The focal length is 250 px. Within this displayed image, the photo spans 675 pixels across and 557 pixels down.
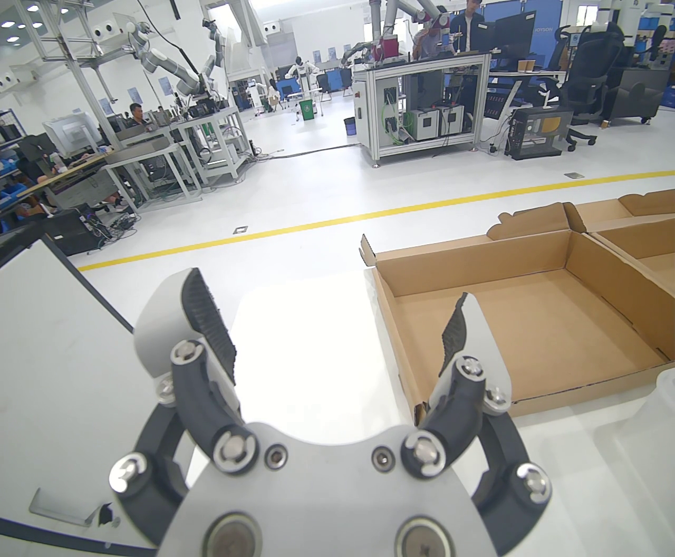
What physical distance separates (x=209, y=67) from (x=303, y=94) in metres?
2.750

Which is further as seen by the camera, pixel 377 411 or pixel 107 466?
pixel 107 466

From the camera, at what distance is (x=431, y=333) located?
13.72 inches

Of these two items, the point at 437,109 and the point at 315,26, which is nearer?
the point at 437,109

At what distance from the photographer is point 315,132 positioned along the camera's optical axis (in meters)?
4.557

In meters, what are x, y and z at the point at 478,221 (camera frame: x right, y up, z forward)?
(1.055, 0.430, 1.754)

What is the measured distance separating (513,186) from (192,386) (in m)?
2.666

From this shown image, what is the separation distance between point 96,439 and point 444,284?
0.664 m

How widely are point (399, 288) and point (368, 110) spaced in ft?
9.431

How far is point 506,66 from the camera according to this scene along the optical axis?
231.1 cm

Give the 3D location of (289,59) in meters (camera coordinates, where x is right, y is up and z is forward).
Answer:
(-0.872, 4.843, 5.254)

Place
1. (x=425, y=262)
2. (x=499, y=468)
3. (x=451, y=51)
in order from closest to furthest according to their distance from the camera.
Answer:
(x=499, y=468)
(x=425, y=262)
(x=451, y=51)

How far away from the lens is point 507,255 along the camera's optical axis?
38.6 cm

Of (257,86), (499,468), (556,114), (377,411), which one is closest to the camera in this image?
(499,468)

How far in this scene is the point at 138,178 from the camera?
337.9 centimetres

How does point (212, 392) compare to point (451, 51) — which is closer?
point (212, 392)

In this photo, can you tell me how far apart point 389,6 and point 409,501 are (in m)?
3.661

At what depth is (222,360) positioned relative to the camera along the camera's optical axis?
0.092 m

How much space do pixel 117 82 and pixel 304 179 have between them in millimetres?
3660

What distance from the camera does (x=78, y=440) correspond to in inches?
15.28

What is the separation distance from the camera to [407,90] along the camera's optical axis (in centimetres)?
268.6

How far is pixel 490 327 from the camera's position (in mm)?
338

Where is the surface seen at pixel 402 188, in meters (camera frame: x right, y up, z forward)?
(0.681, 0.874, 2.340)
